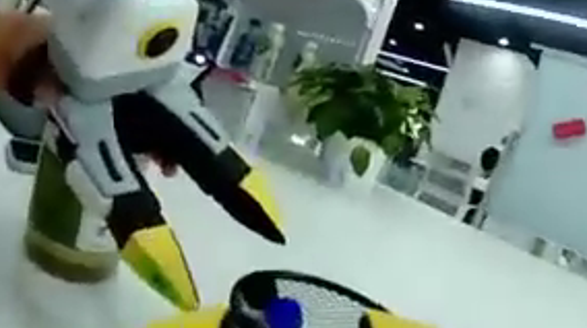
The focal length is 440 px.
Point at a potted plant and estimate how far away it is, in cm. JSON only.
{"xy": [368, 120], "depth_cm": 97.6}
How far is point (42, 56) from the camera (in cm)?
24.5
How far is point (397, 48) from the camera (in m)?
5.656
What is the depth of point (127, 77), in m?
0.231
